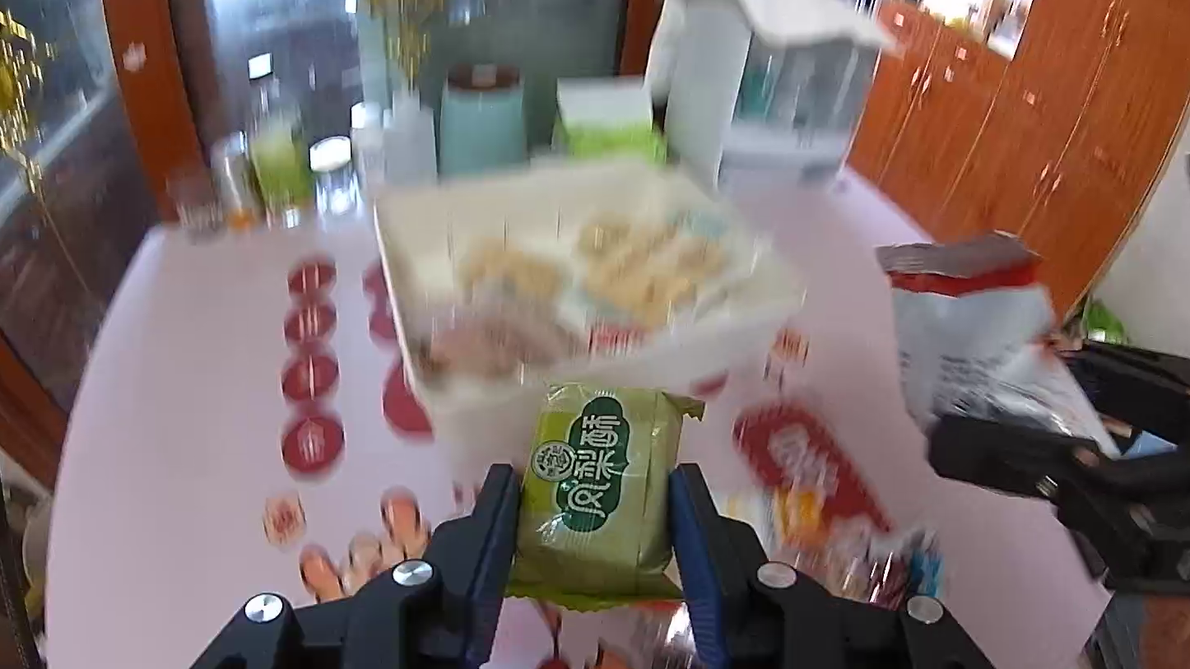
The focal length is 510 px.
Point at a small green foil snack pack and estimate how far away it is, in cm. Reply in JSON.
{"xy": [591, 531], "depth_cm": 11.1}
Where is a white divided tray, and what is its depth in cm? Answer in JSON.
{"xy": [541, 208], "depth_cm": 49.7}
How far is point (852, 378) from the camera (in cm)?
44.1
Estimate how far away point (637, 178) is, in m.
0.52
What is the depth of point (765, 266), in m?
0.41
